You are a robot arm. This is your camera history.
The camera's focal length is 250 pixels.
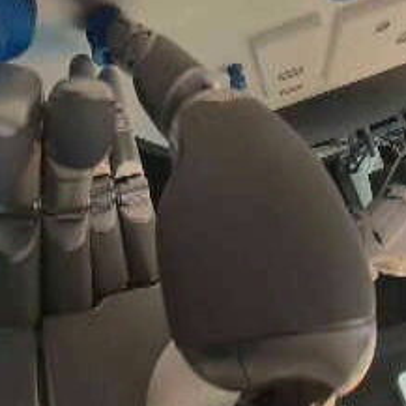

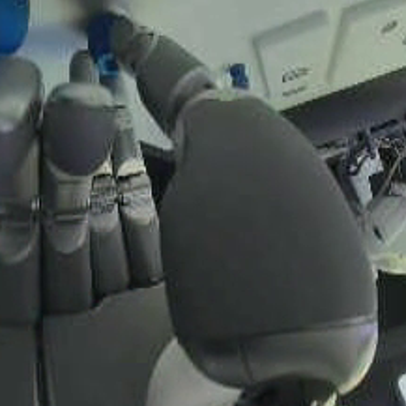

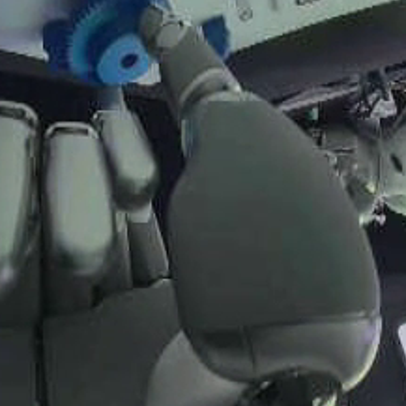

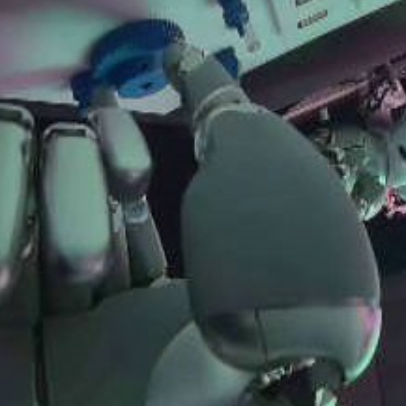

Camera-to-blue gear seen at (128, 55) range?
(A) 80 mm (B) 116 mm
B
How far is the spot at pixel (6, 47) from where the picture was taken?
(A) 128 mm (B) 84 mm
B
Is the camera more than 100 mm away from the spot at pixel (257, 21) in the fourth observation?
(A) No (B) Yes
B
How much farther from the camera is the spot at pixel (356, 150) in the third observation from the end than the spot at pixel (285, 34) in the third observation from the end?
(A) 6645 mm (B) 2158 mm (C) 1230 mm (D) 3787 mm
C
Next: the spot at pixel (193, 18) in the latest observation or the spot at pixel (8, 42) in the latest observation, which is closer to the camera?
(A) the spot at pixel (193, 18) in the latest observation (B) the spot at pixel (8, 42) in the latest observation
B
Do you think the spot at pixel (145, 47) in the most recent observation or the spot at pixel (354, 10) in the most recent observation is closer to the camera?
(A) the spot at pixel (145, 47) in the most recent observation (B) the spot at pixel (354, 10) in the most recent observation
A
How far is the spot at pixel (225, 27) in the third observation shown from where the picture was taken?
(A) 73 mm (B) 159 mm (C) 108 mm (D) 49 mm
B
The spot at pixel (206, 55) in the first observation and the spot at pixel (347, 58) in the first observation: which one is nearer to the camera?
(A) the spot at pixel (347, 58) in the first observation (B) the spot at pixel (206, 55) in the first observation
B
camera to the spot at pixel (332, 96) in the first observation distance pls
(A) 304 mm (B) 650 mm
A
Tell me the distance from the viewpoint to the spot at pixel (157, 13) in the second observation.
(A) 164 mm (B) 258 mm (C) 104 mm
C
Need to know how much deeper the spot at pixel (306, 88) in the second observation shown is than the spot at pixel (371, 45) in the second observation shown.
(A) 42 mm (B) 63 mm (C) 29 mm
B
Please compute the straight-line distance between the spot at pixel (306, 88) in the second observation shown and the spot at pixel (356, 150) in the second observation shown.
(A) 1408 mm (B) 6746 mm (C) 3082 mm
A
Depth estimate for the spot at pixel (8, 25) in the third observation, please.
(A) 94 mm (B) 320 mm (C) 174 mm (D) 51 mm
A
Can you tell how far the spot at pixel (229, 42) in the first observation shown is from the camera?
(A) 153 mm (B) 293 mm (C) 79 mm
A
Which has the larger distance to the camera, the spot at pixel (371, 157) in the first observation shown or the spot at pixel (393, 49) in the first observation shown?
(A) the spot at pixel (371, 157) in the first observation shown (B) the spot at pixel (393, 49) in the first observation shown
A
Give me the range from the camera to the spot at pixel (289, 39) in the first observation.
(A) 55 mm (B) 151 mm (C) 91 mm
B
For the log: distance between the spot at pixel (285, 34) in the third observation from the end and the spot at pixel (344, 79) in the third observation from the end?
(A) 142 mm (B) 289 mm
A
